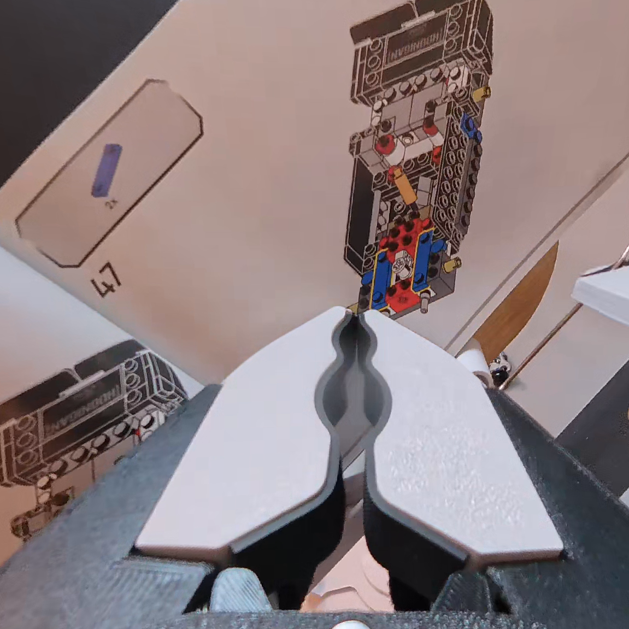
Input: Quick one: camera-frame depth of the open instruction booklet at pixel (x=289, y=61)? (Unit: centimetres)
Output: Maybe 12.1 cm.
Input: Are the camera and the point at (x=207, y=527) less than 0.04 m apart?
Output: no
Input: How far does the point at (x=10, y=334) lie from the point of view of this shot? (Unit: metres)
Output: It's 0.106 m away.
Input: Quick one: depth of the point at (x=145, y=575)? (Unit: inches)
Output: It's 2.4 in away.
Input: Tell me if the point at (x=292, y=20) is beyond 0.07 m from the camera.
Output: yes
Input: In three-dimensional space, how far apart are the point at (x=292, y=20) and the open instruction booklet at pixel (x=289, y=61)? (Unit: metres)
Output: Roughly 0.009 m.
